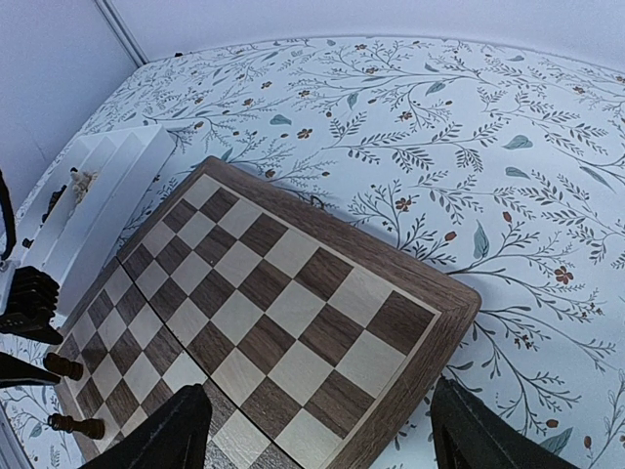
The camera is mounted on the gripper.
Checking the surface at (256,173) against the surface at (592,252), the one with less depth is the surface at (592,252).
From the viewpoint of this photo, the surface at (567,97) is 0.273 m away.
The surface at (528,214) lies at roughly 0.223 m from the camera.
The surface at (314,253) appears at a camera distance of 0.230 m.
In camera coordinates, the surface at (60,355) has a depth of 0.245 m.
